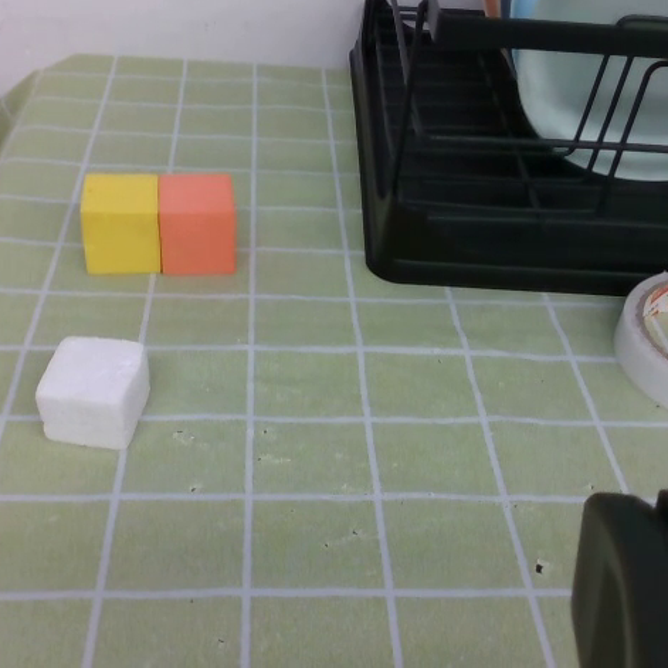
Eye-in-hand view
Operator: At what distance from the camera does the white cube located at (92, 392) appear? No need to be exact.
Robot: 331 mm.
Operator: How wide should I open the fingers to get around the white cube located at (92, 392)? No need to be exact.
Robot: 43 mm.
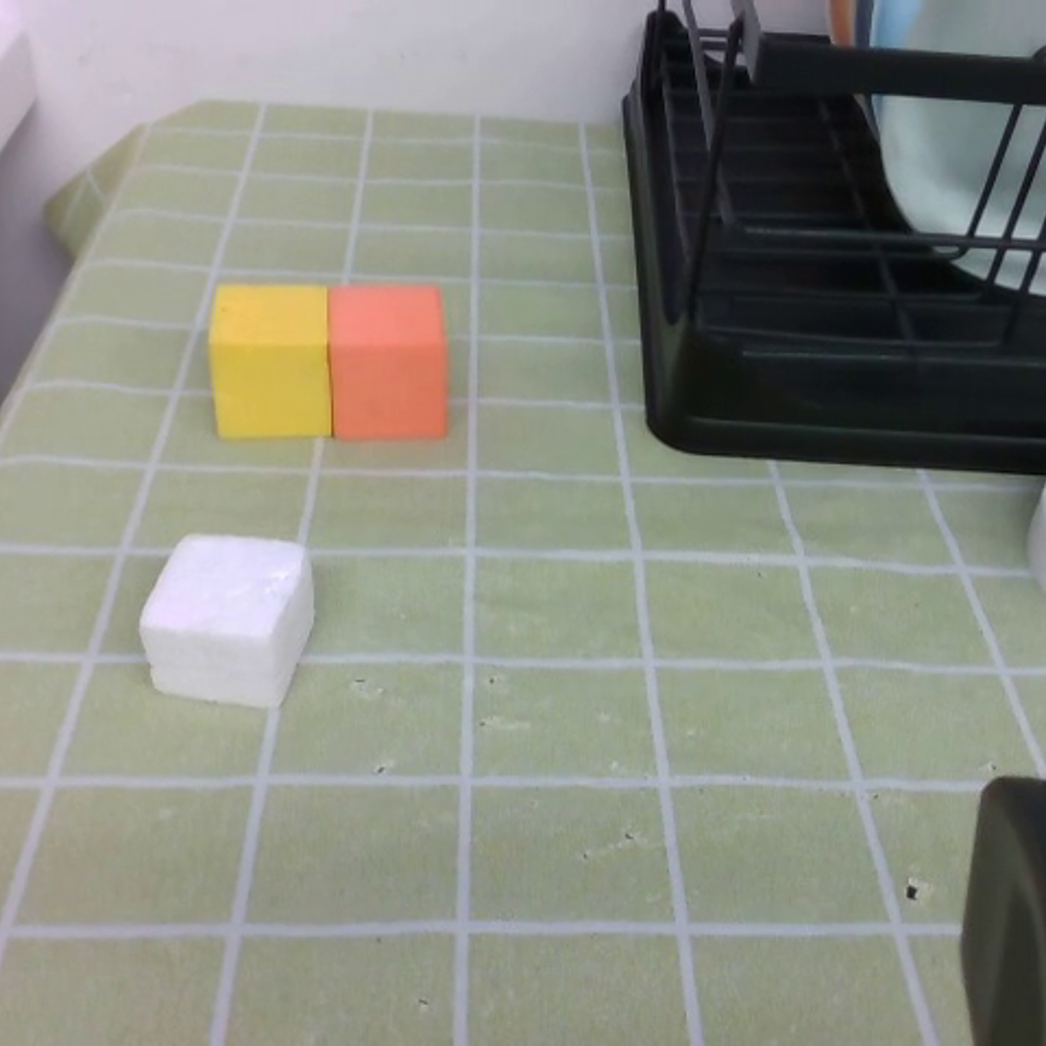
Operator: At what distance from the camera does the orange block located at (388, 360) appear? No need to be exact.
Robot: 420 mm.
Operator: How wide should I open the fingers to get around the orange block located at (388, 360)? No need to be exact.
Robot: 37 mm.
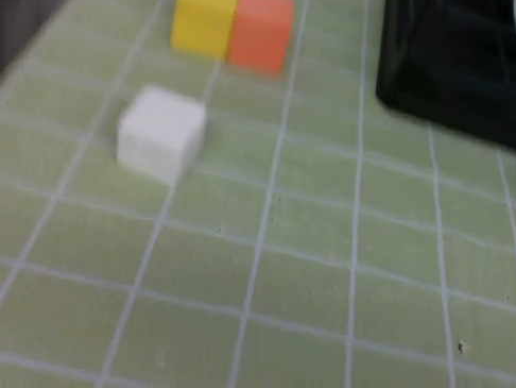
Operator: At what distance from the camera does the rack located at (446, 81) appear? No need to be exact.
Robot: 435 mm.
